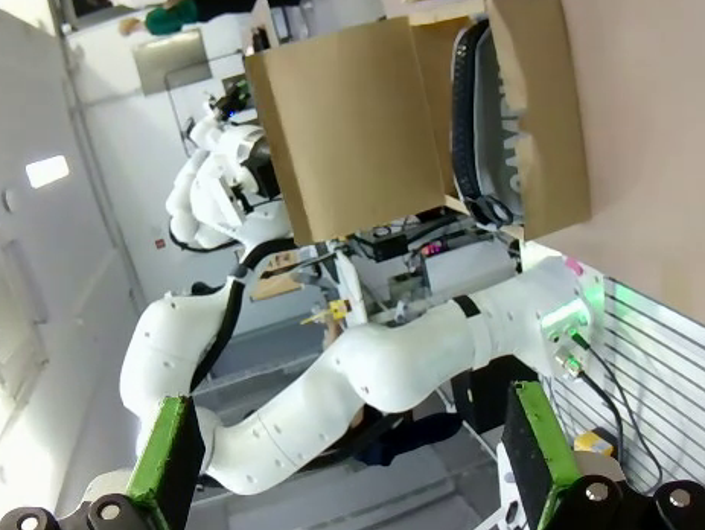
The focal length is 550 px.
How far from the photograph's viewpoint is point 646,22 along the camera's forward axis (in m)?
0.37

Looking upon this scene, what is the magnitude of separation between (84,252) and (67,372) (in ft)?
4.62

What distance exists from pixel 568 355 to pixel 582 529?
2.638 feet

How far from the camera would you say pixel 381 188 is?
2.271 feet

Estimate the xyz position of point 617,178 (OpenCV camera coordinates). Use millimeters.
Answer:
(254, -81, 485)

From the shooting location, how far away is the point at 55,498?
2.47 metres

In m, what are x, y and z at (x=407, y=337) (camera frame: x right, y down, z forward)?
(0.079, 0.103, 0.784)

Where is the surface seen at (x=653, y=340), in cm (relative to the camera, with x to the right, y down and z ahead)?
(42.1, 10.4, 69.2)

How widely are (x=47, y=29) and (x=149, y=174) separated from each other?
189.7cm

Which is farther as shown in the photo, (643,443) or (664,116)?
(643,443)

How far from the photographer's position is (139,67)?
205.61 inches

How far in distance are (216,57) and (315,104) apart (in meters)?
5.32

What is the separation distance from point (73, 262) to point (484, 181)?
4.18m

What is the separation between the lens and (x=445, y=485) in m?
4.26

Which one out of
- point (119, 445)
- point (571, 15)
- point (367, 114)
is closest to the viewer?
point (571, 15)

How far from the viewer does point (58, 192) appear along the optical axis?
4.05 meters

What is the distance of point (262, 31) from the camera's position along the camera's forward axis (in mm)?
2217

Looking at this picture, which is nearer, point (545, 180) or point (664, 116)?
point (664, 116)

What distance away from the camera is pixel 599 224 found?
1.758 feet

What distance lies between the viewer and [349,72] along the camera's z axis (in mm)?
644

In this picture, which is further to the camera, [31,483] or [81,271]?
[81,271]

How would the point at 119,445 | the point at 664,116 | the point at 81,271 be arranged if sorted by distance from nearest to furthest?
the point at 664,116 < the point at 119,445 < the point at 81,271

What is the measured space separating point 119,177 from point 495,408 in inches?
180.40
